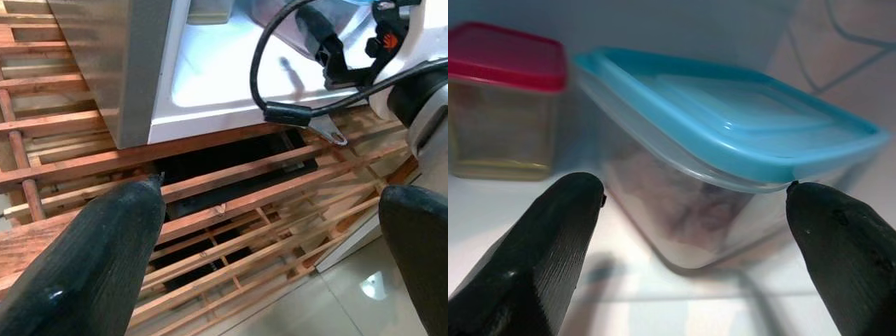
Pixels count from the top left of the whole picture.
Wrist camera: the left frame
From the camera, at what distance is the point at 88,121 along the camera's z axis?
0.259 meters

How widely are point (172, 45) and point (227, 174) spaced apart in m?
0.117

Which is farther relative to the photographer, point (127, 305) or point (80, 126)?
point (80, 126)

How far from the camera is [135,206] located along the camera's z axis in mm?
82

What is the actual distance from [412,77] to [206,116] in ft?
0.458

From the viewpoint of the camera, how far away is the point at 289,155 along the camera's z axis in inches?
12.59

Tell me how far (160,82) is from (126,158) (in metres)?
0.064

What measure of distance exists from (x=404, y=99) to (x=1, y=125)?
0.263 metres

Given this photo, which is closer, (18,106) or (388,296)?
(18,106)

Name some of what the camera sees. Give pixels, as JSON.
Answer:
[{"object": "slatted wooden rack", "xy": [70, 135]}]

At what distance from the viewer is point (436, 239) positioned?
0.241ft

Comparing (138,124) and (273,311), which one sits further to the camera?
(273,311)

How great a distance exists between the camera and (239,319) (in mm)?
832

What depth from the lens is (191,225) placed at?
249 mm

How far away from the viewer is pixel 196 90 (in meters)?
0.261

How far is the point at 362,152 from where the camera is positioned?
38.0 cm

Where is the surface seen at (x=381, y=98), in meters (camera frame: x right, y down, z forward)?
(0.114, -0.050, 0.243)

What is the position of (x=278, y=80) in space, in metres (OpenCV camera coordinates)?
(0.047, -0.076, 0.297)
